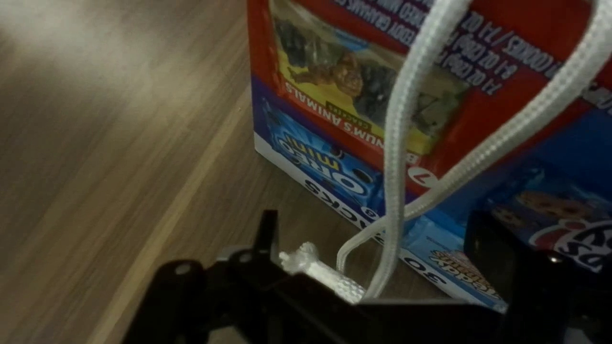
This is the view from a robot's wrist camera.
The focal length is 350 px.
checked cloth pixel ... not in view
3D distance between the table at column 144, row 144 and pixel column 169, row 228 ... 7.4 cm
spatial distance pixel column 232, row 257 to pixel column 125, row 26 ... 29.2 cm
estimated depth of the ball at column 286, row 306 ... not in the image
